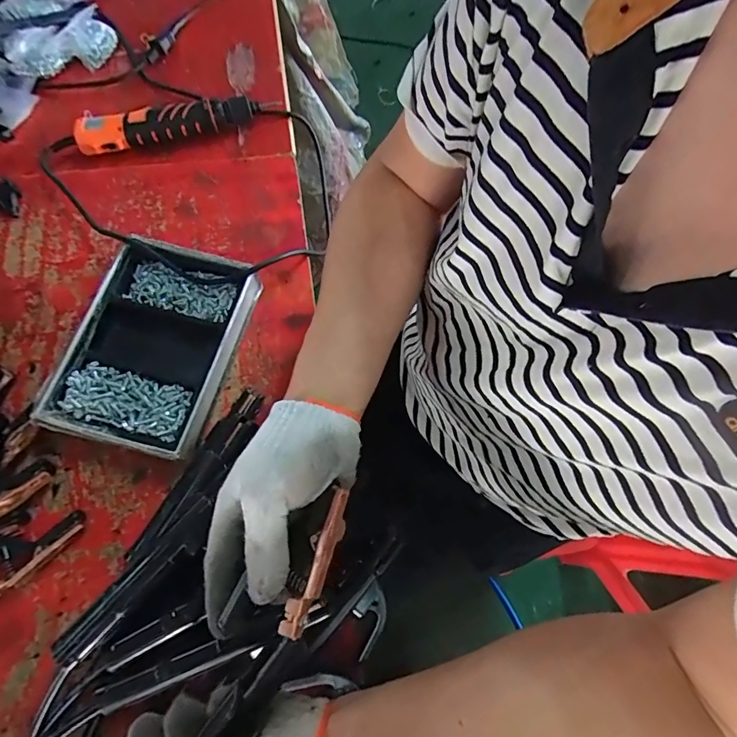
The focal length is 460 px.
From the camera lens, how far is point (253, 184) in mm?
609

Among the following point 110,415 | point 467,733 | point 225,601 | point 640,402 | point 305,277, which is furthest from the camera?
point 305,277

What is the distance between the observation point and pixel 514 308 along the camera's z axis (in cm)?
29.1

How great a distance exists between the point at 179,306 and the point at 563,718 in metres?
0.498

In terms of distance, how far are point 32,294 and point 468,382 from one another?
508 millimetres

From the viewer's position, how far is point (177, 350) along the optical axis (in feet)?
1.647

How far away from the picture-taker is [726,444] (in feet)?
0.686

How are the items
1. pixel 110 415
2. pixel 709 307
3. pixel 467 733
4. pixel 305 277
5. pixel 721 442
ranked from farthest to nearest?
pixel 305 277, pixel 110 415, pixel 467 733, pixel 721 442, pixel 709 307

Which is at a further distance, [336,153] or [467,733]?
[336,153]

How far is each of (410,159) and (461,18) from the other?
0.131 m

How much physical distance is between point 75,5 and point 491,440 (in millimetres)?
843

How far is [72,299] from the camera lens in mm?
537

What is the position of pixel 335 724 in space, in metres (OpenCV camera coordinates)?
(-0.020, 0.216, 0.279)

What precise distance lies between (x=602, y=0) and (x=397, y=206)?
9.17 inches

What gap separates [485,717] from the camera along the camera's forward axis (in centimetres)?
27.2

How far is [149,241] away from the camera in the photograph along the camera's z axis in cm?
52.4

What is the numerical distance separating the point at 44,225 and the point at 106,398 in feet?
0.852

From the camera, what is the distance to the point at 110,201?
1.911 feet

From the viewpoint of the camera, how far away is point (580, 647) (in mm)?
301

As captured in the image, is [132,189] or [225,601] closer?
[225,601]

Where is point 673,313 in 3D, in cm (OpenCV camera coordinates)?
(13.1, -2.4, 19.8)

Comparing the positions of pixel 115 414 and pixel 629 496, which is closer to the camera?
pixel 629 496

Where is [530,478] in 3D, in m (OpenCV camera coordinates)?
(0.124, 0.084, 0.352)
